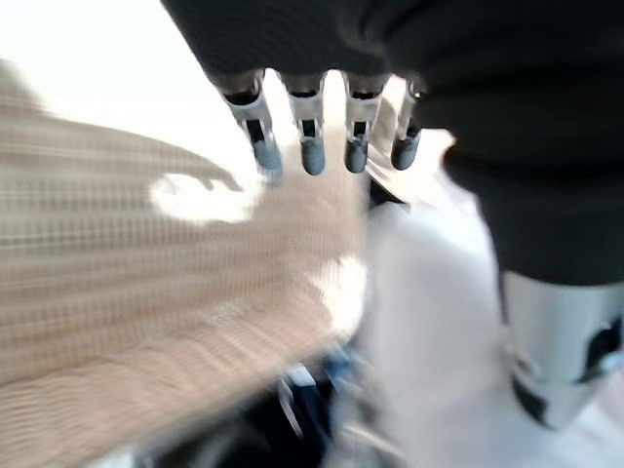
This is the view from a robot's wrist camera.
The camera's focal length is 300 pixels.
- Quick check: how far is point column 120, row 94 from point column 486, row 136?
Options: 9.7 inches | 4.5 inches
- 9.7 inches
- I want to know how far point column 486, row 136 is from the camera.
Options: 2.4 inches | 0.6 inches | 0.3 inches | 1.2 inches
- 2.4 inches
- Report the depth value at point column 515, row 252.
Options: 2.1 inches | 3.7 inches | 6.3 inches | 1.3 inches
- 3.7 inches
